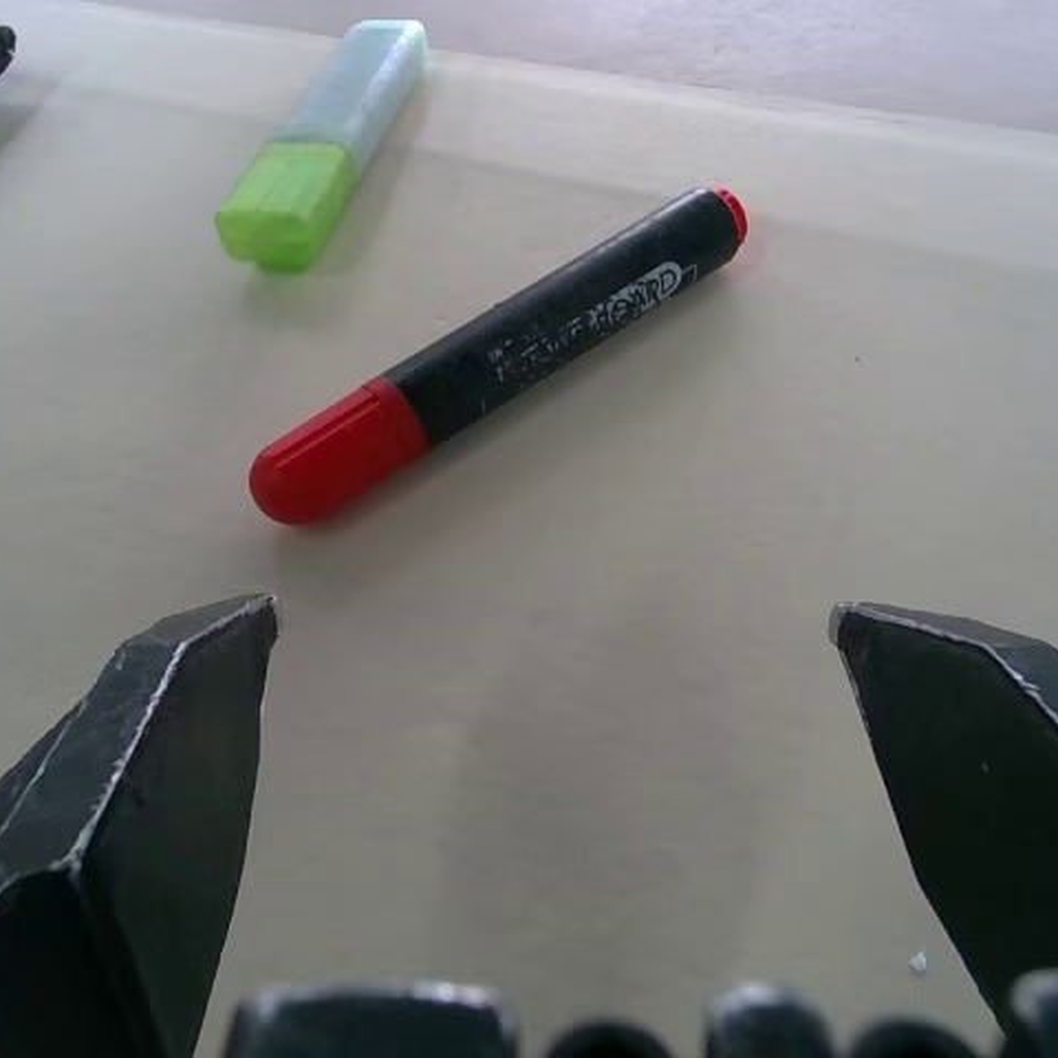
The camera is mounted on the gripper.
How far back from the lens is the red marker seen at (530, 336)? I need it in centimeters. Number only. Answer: 17.3
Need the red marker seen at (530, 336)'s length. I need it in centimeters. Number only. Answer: 11.9
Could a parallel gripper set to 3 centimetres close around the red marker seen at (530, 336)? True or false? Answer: True.
